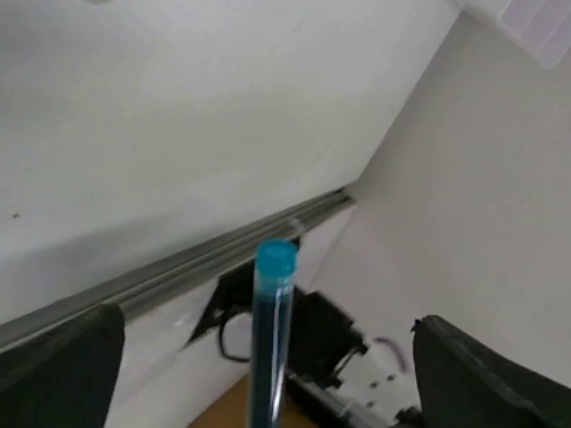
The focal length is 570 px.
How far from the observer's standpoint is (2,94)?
22.3 centimetres

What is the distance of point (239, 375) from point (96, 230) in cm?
71.1

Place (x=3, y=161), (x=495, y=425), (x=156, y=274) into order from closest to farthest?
(x=495, y=425)
(x=3, y=161)
(x=156, y=274)

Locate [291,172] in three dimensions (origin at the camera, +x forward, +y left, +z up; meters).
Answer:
(0.570, -0.006, 0.040)

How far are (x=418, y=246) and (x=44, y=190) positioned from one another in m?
0.683

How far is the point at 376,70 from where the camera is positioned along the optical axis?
59.4 cm

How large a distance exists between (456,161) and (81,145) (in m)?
0.649

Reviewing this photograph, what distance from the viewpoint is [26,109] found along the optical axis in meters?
0.237

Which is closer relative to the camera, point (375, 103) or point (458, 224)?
point (375, 103)

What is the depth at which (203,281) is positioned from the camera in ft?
1.739

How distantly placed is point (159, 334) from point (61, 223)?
237 millimetres

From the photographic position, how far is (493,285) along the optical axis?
0.833 metres

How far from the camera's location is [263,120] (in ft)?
1.444

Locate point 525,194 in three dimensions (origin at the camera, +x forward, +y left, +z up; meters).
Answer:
(0.791, -0.335, 0.026)

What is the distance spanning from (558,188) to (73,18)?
27.87 inches

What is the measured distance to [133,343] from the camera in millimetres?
476

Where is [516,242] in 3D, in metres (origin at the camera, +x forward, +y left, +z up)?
(0.808, -0.331, -0.041)

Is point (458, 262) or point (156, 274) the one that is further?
point (458, 262)

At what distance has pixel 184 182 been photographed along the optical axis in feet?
1.294

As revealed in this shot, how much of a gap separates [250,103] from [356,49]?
15.5 cm

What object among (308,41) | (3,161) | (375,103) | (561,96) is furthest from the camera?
(561,96)

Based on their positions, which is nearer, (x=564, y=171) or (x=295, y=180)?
(x=295, y=180)

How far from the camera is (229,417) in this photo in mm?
953
